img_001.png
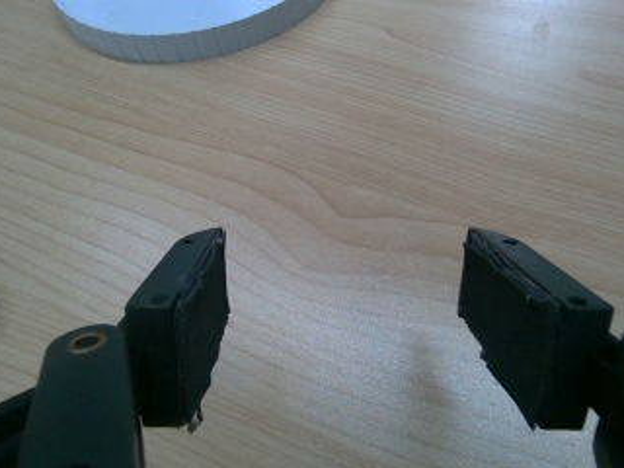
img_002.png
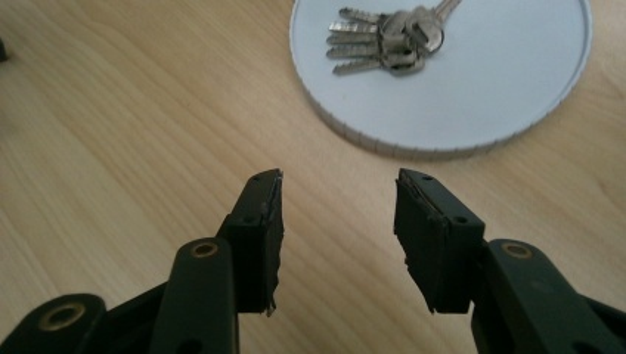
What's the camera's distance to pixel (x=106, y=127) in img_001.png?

Maybe 19.2 centimeters.

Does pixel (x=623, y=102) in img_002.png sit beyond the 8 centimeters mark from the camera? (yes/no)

yes

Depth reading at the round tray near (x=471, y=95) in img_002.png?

It's 17.3 centimeters away.

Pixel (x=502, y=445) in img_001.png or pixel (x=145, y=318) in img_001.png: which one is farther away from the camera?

pixel (x=502, y=445) in img_001.png

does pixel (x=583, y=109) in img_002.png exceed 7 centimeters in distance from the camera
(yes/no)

yes

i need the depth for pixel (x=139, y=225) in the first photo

Estimated at 16.4 centimeters.

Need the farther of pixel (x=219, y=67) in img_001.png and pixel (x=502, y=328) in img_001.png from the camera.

Pixel (x=219, y=67) in img_001.png is farther.

